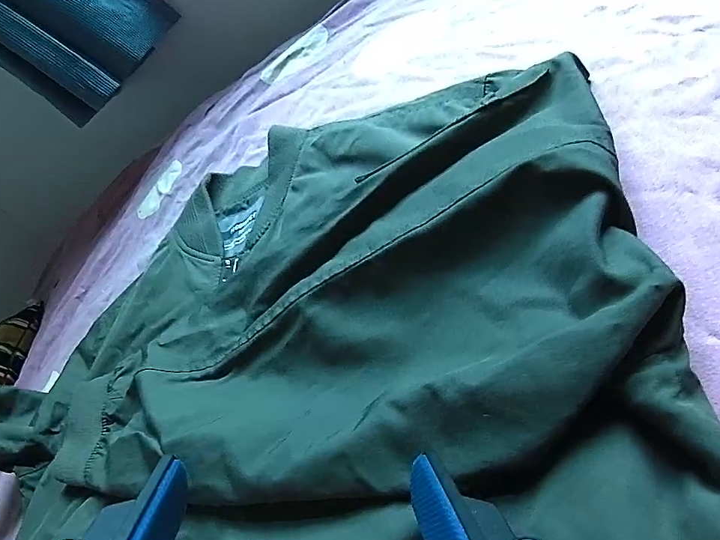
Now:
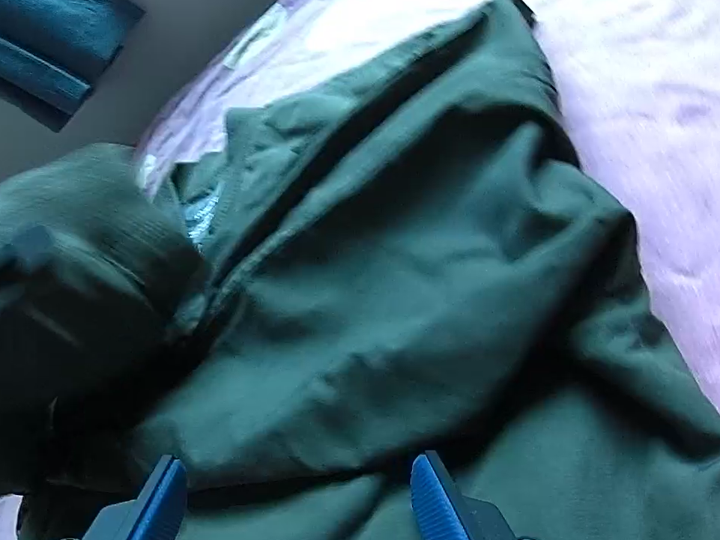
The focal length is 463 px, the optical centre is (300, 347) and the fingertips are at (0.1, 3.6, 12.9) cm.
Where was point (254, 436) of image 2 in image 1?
[314, 456]
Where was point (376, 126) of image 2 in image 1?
[443, 169]
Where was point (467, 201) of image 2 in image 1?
[536, 255]
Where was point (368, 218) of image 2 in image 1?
[436, 257]
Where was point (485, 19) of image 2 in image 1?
[550, 76]
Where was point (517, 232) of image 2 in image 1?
[585, 290]
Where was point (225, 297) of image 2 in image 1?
[276, 316]
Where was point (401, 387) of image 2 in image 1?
[475, 420]
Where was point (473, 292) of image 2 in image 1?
[545, 339]
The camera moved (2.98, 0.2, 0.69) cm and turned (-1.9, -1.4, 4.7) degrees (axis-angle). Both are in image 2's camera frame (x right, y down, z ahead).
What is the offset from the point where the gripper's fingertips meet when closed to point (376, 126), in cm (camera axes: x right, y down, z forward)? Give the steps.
In image 1: (443, 169)
Lens distortion: too large to triangulate
Estimated depth ≈ 18.2 cm
Right of the camera ≈ 3.3 cm
Down from the camera ≈ -9.5 cm
From the fingertips = (right, down, depth) - fingertips = (3.3, -9.5, 18.2) - (0.1, 3.6, 12.9) = (3.2, -13.1, 5.3) cm
Between the fingers? no
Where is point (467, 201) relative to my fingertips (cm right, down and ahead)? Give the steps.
In image 1: (536, 255)
Lens distortion: too large to triangulate
Estimated depth ≈ 13.7 cm
Right of the camera ≈ 5.4 cm
Down from the camera ≈ -4.7 cm
From the fingertips = (right, down, depth) - fingertips = (5.4, -4.7, 13.7) - (0.1, 3.6, 12.9) = (5.3, -8.3, 0.8) cm
Between the fingers? no
